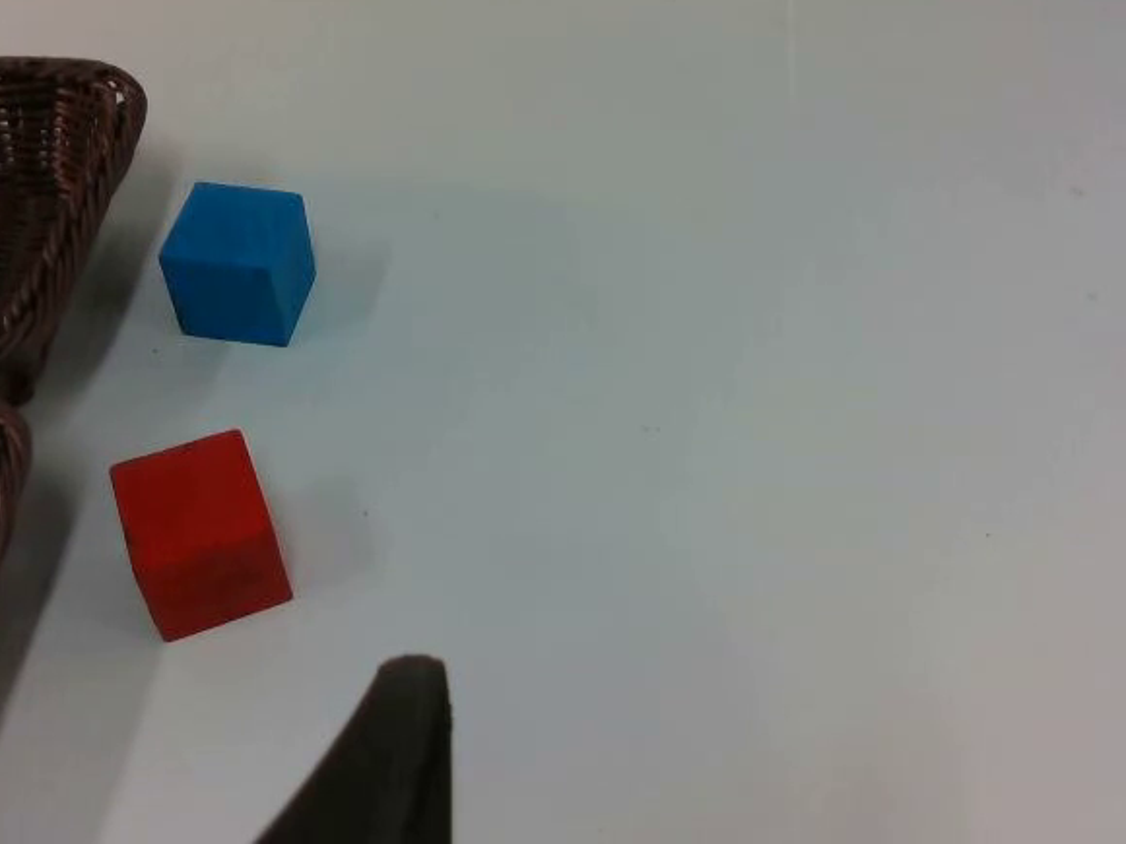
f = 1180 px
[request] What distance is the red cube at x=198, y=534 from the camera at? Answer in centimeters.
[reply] 40.1cm
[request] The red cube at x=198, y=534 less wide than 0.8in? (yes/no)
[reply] No
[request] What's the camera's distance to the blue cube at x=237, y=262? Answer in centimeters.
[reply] 48.9cm
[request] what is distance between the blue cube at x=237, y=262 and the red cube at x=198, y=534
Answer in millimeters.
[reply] 136mm
